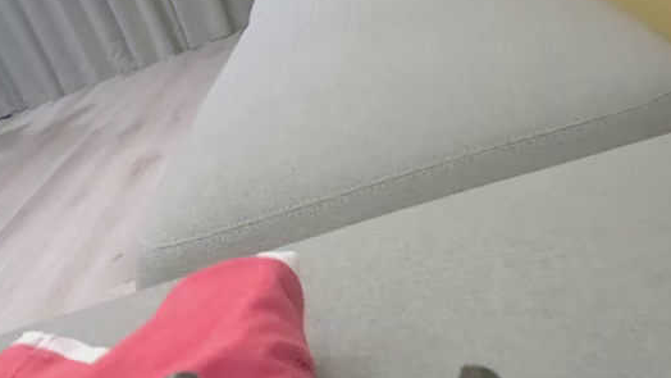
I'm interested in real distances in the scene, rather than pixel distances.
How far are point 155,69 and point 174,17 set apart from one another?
355mm

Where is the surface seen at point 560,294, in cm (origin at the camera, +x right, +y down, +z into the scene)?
(9.5, 4.4, 26.6)

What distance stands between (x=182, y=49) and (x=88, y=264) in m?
2.444

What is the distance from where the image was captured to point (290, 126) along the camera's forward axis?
0.659 m

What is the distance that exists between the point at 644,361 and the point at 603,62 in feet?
1.385

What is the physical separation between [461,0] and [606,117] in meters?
0.383

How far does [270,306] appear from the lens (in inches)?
8.97

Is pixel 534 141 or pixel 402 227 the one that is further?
pixel 534 141

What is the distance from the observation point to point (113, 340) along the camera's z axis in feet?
1.162

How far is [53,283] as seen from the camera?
57.19 inches

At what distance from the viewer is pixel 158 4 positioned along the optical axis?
365.0 cm

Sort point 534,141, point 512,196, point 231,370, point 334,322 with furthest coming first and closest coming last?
1. point 534,141
2. point 512,196
3. point 334,322
4. point 231,370

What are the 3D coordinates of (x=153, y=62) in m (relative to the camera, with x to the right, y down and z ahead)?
(-1.018, -0.685, 3.737)

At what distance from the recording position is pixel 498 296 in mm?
277

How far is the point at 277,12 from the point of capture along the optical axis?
1295 millimetres

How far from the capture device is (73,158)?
2.433 m

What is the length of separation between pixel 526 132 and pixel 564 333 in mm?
316

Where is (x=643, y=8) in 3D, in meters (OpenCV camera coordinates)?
(0.331, -0.189, 0.742)

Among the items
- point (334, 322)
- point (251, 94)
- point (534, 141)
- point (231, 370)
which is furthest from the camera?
point (251, 94)

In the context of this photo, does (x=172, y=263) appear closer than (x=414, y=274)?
No

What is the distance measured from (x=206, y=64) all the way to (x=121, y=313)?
2.829m

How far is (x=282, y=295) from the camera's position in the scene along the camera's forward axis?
23.6 cm

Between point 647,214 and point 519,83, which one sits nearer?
point 647,214
